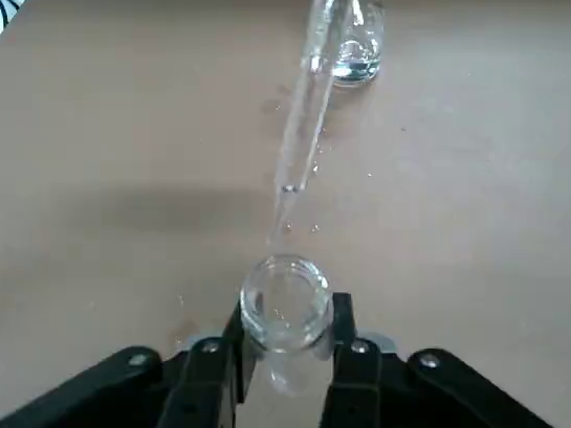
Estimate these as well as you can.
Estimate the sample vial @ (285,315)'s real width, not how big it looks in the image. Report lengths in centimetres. ~2.8 centimetres.
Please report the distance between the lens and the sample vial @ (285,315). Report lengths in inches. ~5.2 inches.
